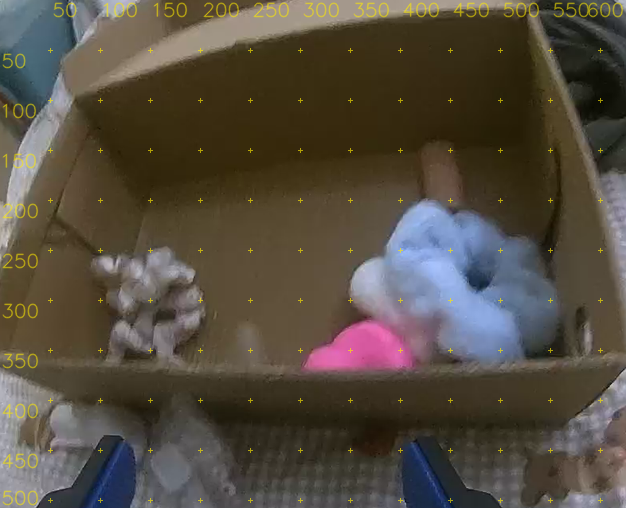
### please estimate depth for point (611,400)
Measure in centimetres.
roughly 19.5 centimetres

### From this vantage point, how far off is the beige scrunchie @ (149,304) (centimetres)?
roughly 29.4 centimetres

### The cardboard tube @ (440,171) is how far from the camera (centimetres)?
roughly 28.8 centimetres

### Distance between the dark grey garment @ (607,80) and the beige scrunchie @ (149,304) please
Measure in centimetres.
roughly 33.6 centimetres

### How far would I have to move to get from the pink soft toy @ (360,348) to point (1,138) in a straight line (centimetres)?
roughly 93.9 centimetres

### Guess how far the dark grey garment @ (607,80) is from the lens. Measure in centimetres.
roughly 27.0 centimetres

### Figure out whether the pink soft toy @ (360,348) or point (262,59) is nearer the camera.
the pink soft toy @ (360,348)

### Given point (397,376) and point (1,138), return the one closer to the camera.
point (397,376)

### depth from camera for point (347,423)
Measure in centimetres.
roughly 22.5 centimetres

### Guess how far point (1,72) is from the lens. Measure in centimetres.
roughly 51.2 centimetres

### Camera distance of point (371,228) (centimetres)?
roughly 29.4 centimetres

